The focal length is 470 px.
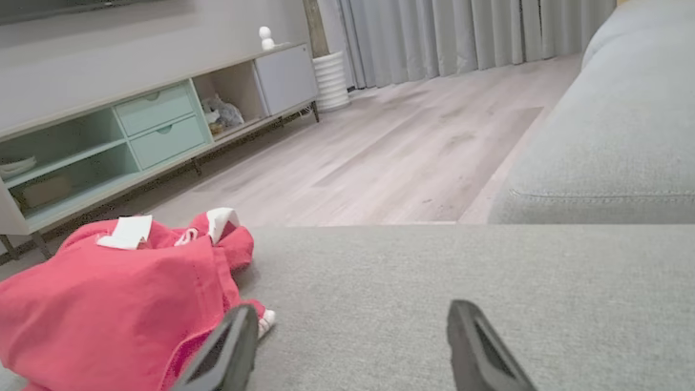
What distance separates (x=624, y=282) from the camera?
26.7 centimetres

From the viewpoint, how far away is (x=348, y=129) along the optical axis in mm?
2780

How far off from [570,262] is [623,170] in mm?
263

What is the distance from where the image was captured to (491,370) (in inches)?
3.14

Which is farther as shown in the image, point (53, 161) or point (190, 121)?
point (190, 121)

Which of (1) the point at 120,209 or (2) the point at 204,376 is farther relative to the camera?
(1) the point at 120,209

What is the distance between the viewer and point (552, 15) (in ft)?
10.78

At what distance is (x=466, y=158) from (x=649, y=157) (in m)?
1.28

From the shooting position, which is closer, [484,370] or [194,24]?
[484,370]

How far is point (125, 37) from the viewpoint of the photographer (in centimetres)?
243.0

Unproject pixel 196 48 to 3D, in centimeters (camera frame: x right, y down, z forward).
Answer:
(-84.2, -80.7, 279.3)

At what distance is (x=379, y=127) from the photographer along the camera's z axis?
264.4 centimetres

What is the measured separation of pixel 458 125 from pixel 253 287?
2.03 m

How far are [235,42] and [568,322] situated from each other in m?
3.07

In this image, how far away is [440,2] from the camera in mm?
3595

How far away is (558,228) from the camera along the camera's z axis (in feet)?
1.23

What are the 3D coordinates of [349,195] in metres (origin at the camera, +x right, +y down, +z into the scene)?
(0.009, 0.005, 1.703)
